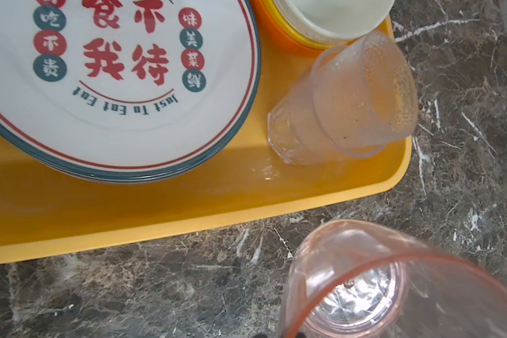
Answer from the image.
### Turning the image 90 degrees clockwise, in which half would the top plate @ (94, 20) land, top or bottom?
top

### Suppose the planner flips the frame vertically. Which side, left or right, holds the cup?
right

